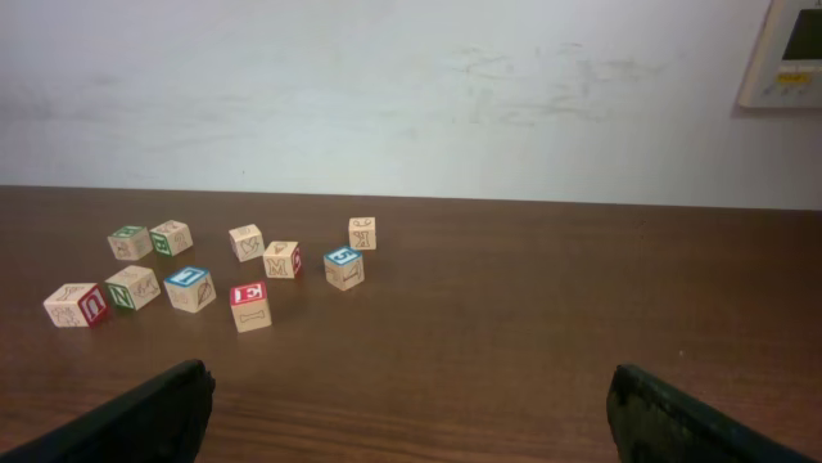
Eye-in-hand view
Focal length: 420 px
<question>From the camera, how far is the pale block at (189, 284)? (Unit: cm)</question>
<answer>39.1 centimetres</answer>
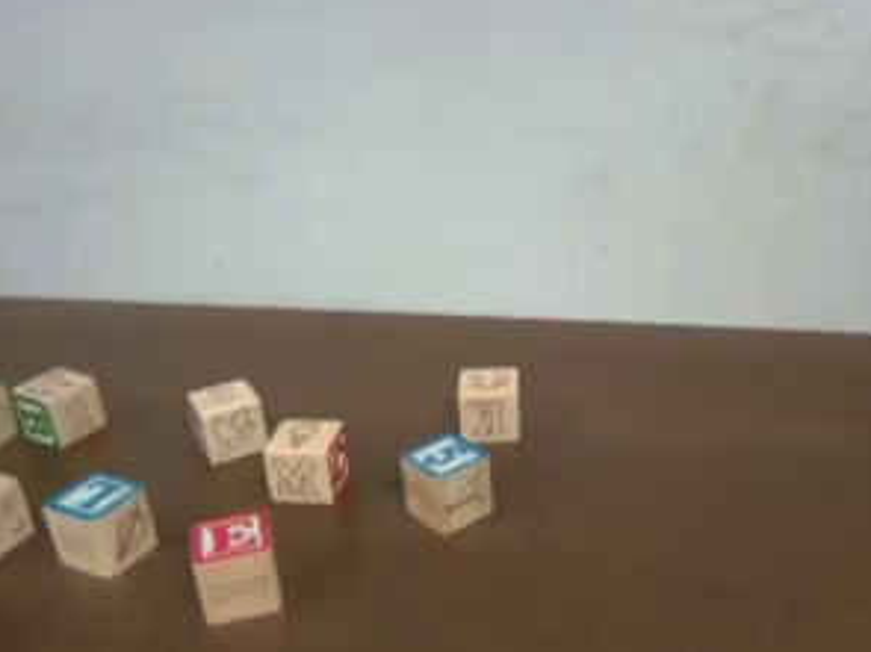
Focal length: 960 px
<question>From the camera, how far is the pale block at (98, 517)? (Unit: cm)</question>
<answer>39.6 centimetres</answer>
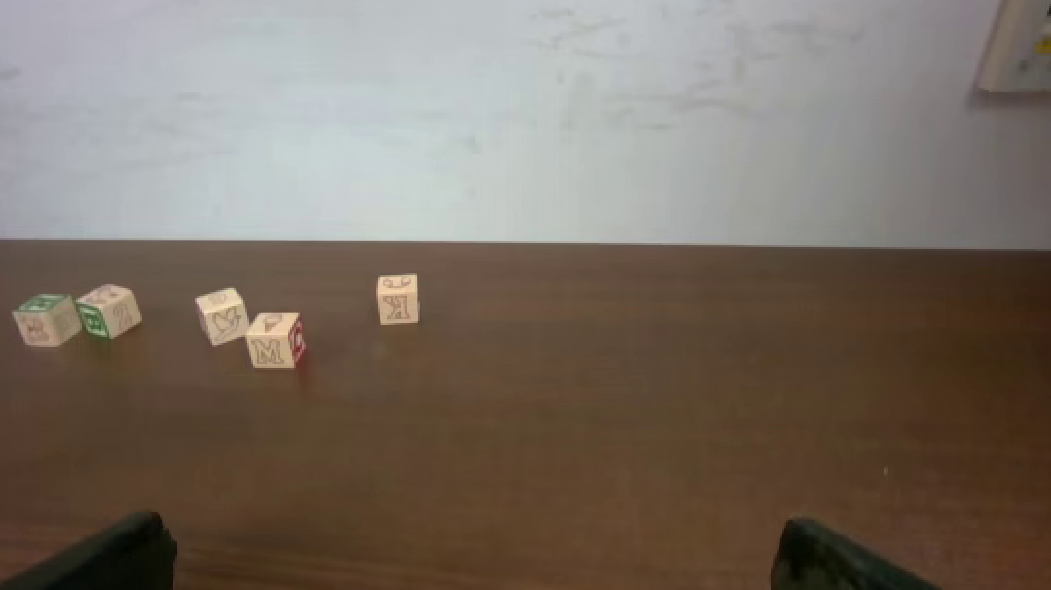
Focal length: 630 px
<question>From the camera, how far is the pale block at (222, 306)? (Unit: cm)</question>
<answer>47.3 centimetres</answer>
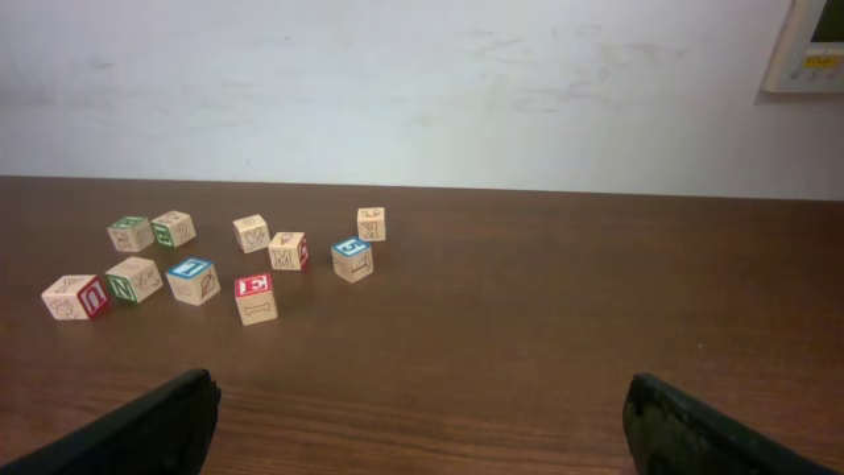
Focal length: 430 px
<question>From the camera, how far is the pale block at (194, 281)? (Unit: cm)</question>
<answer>38.8 centimetres</answer>
